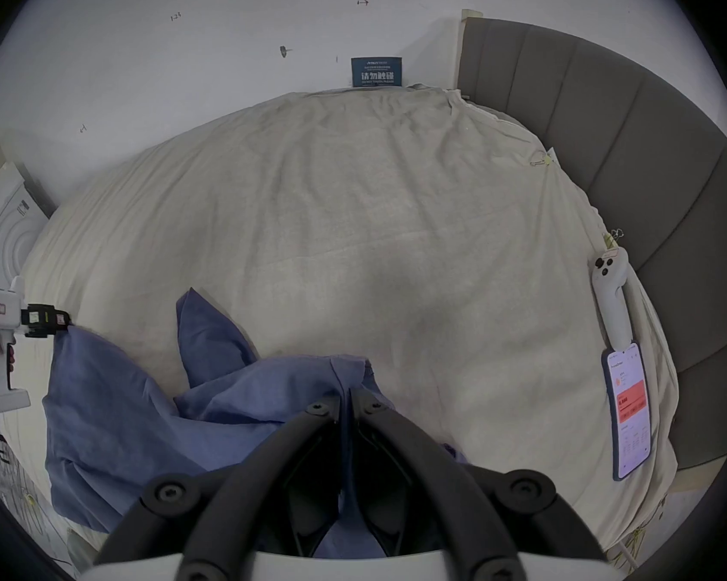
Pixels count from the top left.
Input: How far does the dark blue sign near 376,71 lie from the point of view of this shot? In centimeters, please. Leave out the unit.
Output: 62.7
Input: Depth of the surface at 171,219 from the viewer? In centimeters, please. Leave out the unit.
Output: 31.3
Input: I want to know how far the surface at 541,205 is from the camera. In centimeters, please. Leave out the unit.
Output: 28.7
Input: Find the distance between the dark blue sign near 376,71 and the surface at 235,103. In centimeters, please. Leave out the unit.
Output: 51.4
Input: How far away does the surface at 291,147 sit from the point where this was shot? In centimeters, please. Leave out the unit.
Output: 39.5
Input: Find the distance between the surface at 443,214 and the camera. In centimeters, please. Leave out the unit.
Output: 28.4
